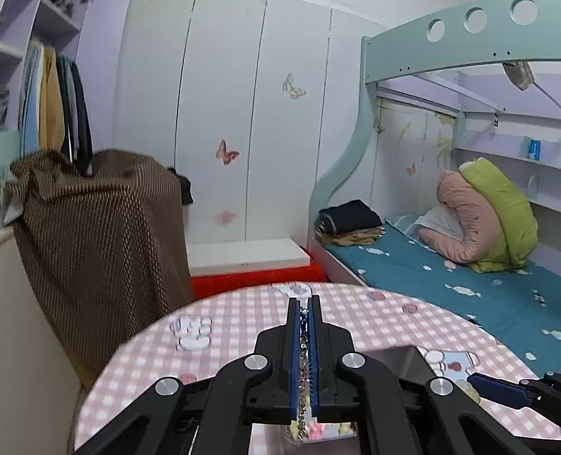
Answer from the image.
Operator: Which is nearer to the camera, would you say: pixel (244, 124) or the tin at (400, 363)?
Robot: the tin at (400, 363)
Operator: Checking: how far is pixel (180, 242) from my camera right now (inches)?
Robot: approx. 42.8 in
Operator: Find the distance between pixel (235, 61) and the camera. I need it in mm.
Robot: approx. 1309 mm
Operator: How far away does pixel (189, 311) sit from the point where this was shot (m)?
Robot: approx. 0.423 m
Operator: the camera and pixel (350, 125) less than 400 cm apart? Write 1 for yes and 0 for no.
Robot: 1
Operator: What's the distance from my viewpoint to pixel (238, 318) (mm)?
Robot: approx. 416 mm
